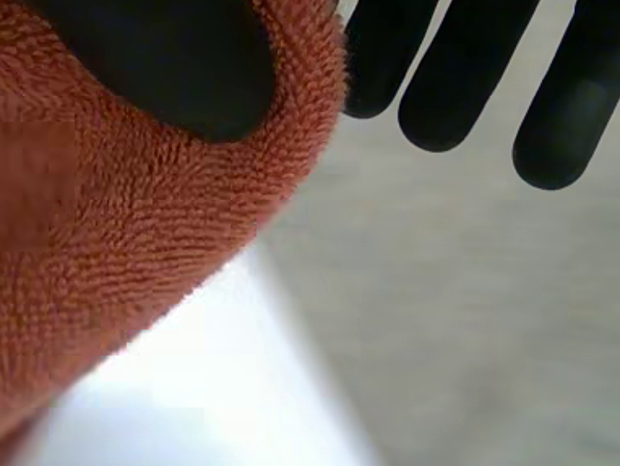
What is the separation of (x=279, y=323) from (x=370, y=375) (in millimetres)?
87

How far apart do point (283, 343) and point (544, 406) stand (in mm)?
201

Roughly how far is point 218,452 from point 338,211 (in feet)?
0.91

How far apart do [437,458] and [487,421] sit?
49mm

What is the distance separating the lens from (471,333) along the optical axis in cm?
50.7

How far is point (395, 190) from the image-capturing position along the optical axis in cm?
56.9

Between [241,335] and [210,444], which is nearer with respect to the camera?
[210,444]

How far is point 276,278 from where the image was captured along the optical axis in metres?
0.60

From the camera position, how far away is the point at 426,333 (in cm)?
52.5

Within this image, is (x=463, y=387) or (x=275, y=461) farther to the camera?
(x=463, y=387)

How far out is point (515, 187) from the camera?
20.27 inches

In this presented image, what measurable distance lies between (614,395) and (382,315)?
0.19 m

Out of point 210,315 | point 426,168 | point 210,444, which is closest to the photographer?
point 210,444

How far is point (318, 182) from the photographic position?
61.1 centimetres

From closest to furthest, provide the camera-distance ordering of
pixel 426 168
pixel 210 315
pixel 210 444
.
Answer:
pixel 210 444, pixel 210 315, pixel 426 168

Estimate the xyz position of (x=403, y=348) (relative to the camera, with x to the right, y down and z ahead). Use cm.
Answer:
(7.7, 9.4, 53.3)

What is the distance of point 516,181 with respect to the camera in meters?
0.52

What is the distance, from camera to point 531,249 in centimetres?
49.8

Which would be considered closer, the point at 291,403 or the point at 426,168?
the point at 291,403

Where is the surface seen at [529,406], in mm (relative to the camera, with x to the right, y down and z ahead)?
(162, 127, 474)

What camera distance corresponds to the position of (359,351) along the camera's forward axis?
551mm

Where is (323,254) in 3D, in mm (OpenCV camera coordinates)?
(13, 18, 590)

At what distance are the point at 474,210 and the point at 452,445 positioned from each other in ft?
0.61
